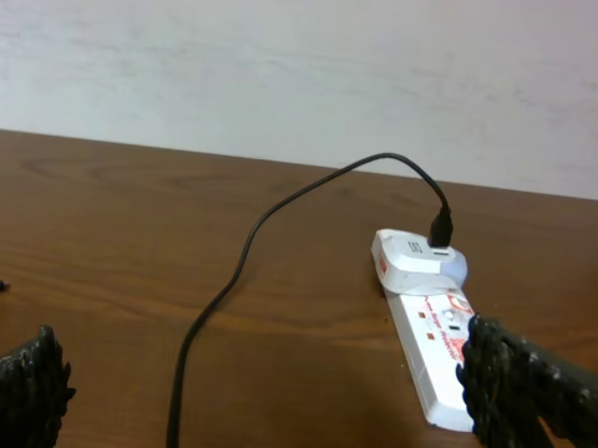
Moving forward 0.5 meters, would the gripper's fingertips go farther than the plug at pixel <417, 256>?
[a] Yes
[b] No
[a]
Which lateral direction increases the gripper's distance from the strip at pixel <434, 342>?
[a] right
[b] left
[b]
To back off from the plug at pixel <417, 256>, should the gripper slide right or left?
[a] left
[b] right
[a]
